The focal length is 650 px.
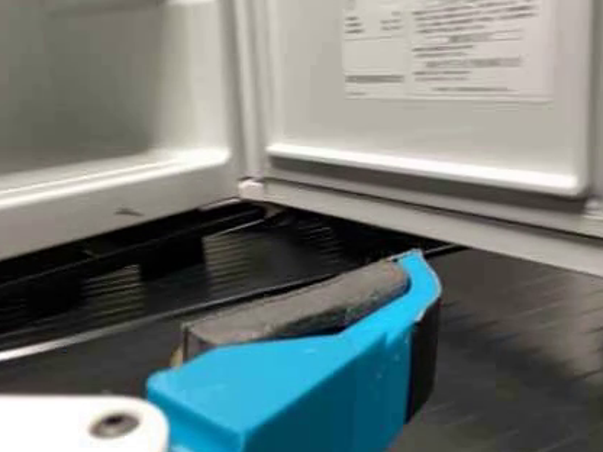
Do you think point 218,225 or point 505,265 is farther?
point 218,225

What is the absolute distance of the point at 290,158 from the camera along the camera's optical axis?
486 millimetres

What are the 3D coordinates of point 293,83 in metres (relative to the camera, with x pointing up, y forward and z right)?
(0.104, 0.469, -0.006)

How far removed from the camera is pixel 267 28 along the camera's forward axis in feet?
1.563

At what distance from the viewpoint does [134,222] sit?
0.475 metres

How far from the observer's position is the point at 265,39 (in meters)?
0.479

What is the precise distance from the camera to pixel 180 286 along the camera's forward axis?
463 mm

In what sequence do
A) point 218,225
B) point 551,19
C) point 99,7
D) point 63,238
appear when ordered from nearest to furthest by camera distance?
point 551,19 → point 63,238 → point 218,225 → point 99,7

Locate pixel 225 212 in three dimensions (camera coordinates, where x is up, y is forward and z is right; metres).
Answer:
(0.012, 0.547, -0.063)

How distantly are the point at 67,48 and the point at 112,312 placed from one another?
358mm

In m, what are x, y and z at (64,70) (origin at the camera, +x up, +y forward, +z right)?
(0.161, 0.678, -0.244)

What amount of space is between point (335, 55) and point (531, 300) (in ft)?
0.650

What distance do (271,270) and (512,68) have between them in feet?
0.762

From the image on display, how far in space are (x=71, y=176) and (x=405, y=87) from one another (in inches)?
10.06

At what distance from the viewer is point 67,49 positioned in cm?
66.7

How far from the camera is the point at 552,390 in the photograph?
11.45 inches

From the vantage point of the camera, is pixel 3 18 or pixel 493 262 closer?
pixel 493 262

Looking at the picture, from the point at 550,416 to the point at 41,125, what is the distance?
59.8 cm

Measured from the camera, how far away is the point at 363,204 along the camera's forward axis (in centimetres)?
43.5

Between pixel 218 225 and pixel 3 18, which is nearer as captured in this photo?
pixel 218 225

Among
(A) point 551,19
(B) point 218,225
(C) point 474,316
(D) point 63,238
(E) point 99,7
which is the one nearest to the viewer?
(A) point 551,19

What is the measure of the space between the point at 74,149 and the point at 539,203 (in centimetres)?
44.4

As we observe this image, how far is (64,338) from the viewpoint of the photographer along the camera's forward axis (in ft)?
1.281
